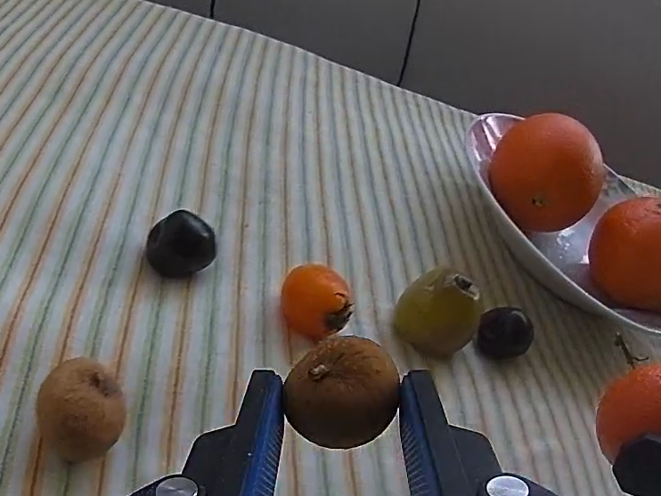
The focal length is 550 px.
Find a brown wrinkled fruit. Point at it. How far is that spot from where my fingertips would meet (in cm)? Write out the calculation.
Where the fingertips would meet: pixel (341, 387), depth ≈ 13.1 cm
Brown wrinkled fruit: pixel (340, 392), depth ≈ 11.2 cm
Forward = object depth - fingertip depth = 11.2 - 13.1 = -1.9 cm
Right of the fingertips ≈ 0.0 cm
Down from the fingertips ≈ -0.4 cm
Distance = √(forward² + right² + down²) = √((-1.9)² + 0.0² + (-0.4)²) = 1.9 cm
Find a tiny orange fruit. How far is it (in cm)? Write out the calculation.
Position in the image: (315, 299)
Opposite edges: (281, 301), (351, 301)
Size in pixels = 351 - 281 = 70 px
Physical size ≈ 2.5 cm
Distance = focal length × physical size / size in pixels = 550 × 2.5 / 70 = 19.6 cm
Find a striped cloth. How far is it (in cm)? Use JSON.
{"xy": [13, 122], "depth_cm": 21.0}
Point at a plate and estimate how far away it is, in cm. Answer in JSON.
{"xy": [563, 279], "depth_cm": 23.3}
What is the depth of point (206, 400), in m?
0.16
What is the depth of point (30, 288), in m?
0.16
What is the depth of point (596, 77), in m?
0.61
